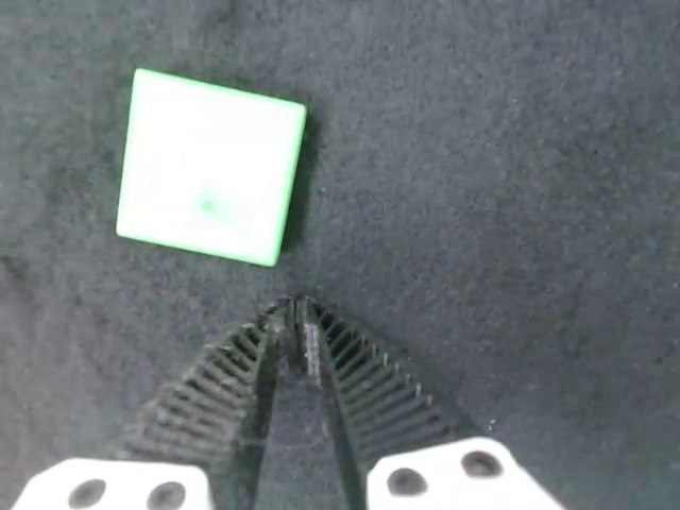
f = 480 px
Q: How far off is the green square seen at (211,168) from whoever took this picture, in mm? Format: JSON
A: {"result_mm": 103}
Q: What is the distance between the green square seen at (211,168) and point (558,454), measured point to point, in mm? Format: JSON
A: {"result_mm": 116}
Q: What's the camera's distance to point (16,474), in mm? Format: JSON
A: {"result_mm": 132}
